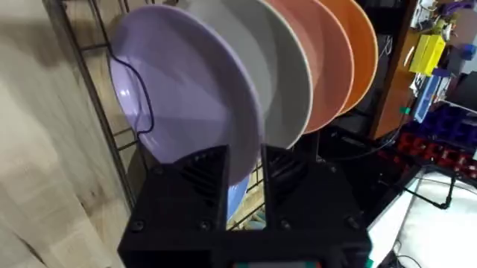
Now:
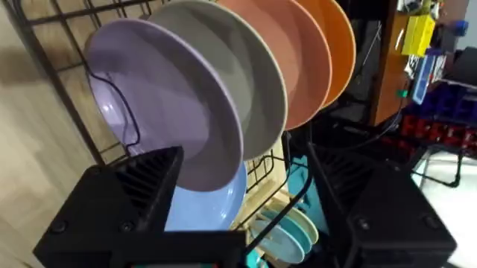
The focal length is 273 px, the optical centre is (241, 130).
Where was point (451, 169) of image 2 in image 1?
[443, 190]
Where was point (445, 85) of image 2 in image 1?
[446, 106]
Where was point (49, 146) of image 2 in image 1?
[61, 124]
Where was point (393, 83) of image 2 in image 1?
[397, 99]
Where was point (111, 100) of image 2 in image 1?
[128, 85]
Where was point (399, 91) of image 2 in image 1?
[402, 108]
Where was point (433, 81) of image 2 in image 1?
[435, 101]
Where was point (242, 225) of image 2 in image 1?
[238, 224]
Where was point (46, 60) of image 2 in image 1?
[70, 37]
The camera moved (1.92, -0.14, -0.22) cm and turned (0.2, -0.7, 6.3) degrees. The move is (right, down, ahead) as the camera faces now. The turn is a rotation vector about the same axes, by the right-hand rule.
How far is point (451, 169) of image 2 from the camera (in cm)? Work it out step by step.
Match in image 1: (443, 190)
Lens distortion: small
With the camera's turn undone = (443, 190) rotated by (-0.2, 0.7, -6.3) degrees = (454, 169)
Shift in x = 454 - 451 = 3 px, too small to triangulate
Depth ≈ 198.6 cm
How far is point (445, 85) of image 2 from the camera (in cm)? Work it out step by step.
Match in image 1: (446, 106)
Lens distortion: small
With the camera's turn undone = (446, 106) rotated by (-0.2, 0.7, -6.3) degrees = (447, 84)
Shift in x = 447 - 445 = 2 px, too small to triangulate
Depth ≈ 309.2 cm
